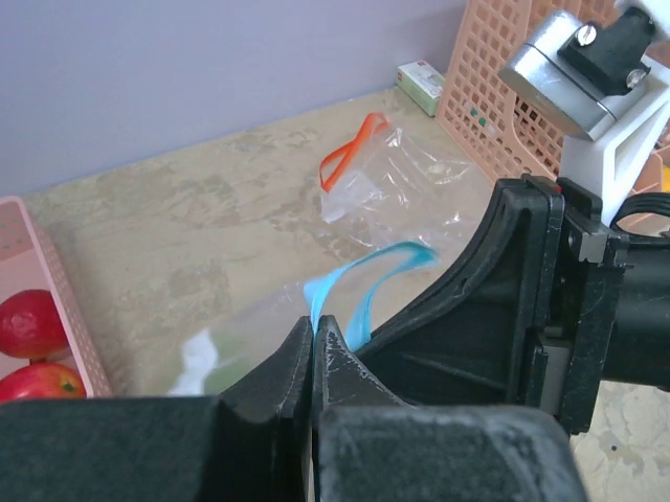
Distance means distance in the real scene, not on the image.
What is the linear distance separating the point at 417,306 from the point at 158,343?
1.272ft

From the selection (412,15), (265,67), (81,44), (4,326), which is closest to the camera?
(4,326)

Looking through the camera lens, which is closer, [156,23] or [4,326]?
[4,326]

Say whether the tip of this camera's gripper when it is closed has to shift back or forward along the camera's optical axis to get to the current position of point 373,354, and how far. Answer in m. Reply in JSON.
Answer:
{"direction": "forward", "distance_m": 0.042}

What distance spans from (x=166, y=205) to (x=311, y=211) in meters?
0.205

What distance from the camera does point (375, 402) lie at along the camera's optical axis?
0.033 metres

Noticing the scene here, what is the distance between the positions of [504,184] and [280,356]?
4.65 inches

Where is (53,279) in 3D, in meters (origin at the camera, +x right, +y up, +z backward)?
(-0.303, -0.027, -0.427)

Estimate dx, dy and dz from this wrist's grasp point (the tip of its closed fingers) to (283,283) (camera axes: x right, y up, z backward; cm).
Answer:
(-6.4, -1.2, -36.9)

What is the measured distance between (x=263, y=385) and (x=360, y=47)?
2.213 feet

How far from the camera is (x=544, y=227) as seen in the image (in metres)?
0.138

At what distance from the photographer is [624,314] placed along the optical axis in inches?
5.51

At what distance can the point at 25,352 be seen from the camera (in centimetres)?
41.3

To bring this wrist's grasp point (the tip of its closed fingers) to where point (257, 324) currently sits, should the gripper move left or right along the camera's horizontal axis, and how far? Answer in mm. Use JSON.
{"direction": "left", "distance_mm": 91}

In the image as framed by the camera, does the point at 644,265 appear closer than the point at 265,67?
Yes

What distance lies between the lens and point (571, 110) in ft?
0.445

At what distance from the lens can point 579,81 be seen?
0.434ft

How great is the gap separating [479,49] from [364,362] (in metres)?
0.507

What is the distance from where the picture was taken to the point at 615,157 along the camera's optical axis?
13.4cm

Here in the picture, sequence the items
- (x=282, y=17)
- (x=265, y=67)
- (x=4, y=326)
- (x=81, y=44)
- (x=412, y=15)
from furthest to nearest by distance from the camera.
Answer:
(x=412, y=15) > (x=265, y=67) > (x=282, y=17) > (x=81, y=44) > (x=4, y=326)

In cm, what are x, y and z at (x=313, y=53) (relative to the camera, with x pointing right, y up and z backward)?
(-4.1, 30.9, -62.2)

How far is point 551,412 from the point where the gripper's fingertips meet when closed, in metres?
0.093

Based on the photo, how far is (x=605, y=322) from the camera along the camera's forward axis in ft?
0.430

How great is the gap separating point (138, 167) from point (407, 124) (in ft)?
1.413

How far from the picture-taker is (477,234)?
0.558 feet

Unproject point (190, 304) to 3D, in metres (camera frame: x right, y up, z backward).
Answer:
(-0.184, -0.062, -0.497)
